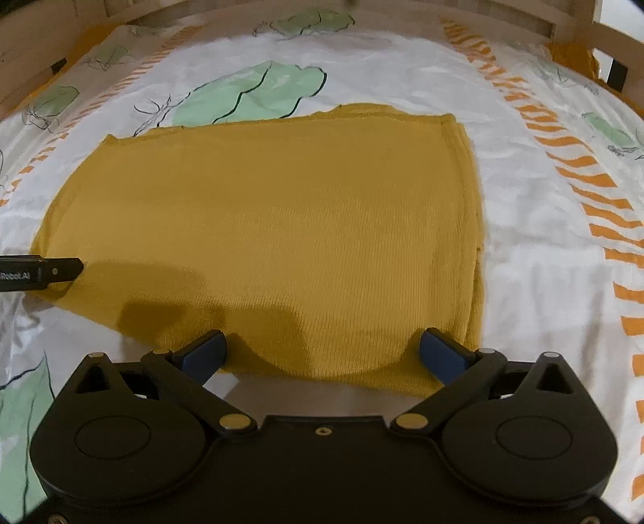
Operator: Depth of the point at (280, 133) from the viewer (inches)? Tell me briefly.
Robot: 9.5 inches, roughly.
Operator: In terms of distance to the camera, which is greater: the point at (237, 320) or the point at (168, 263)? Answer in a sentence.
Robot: The more distant is the point at (168, 263).
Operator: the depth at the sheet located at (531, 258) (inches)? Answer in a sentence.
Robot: Its depth is about 6.2 inches.
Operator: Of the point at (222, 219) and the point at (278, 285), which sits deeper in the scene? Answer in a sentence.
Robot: The point at (222, 219) is further.
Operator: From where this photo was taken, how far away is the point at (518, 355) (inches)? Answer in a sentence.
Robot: It's 4.8 inches away.
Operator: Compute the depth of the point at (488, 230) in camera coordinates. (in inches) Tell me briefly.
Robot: About 6.8 inches from the camera.
